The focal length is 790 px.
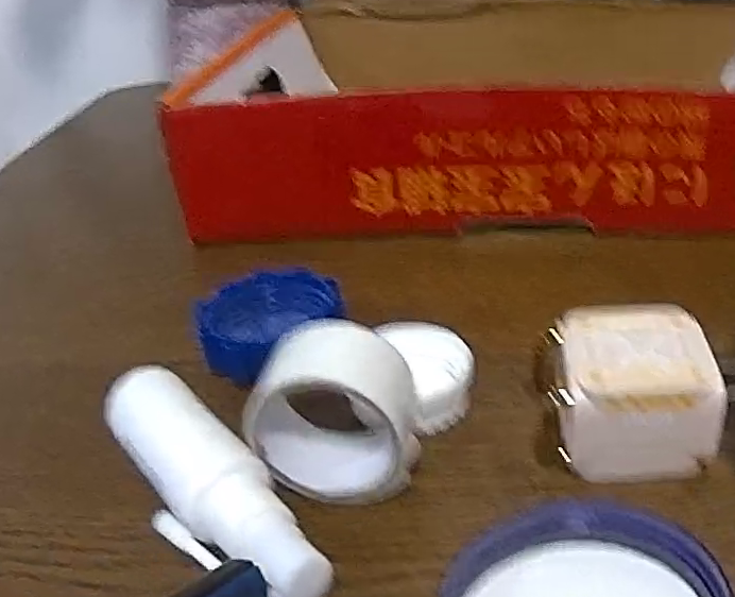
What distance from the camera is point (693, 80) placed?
506 millimetres

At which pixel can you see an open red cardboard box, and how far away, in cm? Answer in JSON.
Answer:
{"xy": [526, 172], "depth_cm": 33.2}

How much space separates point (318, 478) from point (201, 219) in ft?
0.615

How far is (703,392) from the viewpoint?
196mm

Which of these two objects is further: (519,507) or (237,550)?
(519,507)

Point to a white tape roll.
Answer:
[335,411]

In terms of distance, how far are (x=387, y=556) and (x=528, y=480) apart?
0.047m

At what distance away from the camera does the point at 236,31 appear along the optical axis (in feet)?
1.953

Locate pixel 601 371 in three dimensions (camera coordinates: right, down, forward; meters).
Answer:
(0.063, 0.019, 0.206)

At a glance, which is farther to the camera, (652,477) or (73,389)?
(73,389)

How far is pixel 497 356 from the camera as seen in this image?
0.275 meters

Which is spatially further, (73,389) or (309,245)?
(309,245)

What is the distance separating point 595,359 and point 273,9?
19.47 inches

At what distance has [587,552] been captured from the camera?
0.607ft

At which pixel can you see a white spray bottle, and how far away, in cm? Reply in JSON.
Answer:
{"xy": [197, 459], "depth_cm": 20.7}

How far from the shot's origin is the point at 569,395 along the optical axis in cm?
20.4

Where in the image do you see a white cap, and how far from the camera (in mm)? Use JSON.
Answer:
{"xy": [436, 369], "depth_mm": 242}

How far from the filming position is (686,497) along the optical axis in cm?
20.3

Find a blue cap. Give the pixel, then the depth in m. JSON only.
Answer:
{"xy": [266, 321], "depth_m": 0.286}

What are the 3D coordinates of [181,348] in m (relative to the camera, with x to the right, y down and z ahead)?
(-0.074, 0.019, 0.305)

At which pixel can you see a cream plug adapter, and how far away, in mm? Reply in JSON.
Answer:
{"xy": [637, 390], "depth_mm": 199}

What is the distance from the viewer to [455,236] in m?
0.358

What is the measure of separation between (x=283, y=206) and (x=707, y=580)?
25.4 centimetres
